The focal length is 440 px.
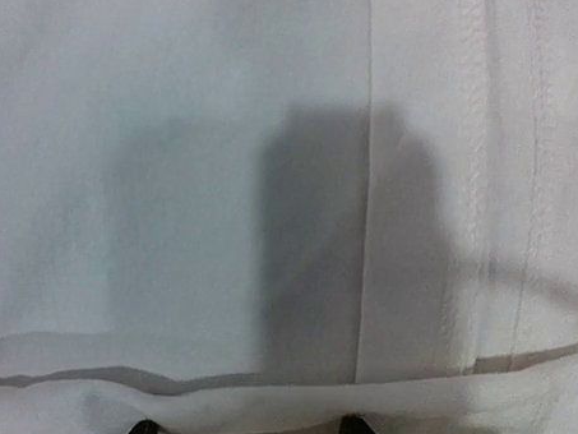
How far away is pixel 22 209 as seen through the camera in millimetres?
84

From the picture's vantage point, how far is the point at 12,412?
0.089 meters

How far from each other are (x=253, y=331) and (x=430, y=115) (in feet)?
0.190

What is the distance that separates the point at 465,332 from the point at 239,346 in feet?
0.163

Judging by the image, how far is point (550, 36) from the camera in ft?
0.273

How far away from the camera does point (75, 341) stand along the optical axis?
8.8cm

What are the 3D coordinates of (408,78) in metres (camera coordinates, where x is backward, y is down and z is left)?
(-0.085, -0.028, -0.025)

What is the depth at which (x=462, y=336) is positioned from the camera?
8.9 centimetres

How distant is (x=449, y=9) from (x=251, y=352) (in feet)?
0.279

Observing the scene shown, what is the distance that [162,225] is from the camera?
0.283 feet

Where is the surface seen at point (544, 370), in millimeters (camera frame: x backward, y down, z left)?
(-90, 37, -63)

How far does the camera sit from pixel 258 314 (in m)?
0.089

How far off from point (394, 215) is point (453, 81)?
0.102 feet

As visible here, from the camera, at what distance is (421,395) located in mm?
90

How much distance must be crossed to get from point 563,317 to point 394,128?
62mm

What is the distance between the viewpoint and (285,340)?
89 millimetres

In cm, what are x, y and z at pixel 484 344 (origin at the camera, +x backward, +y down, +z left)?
(-9.0, 2.8, -4.5)
